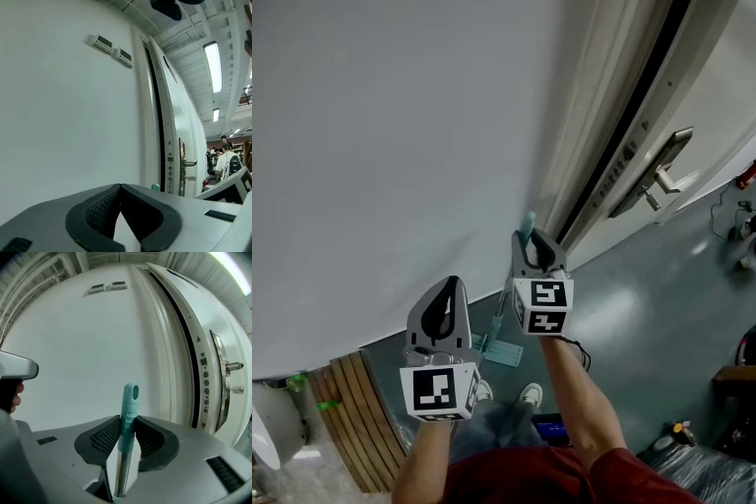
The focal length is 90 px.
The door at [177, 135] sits 435mm from the camera.
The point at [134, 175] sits 284mm from the camera.
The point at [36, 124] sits 143mm from the camera.
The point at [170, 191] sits 366mm from the camera.
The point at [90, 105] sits 239mm from the camera.
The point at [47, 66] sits 177mm from the camera.
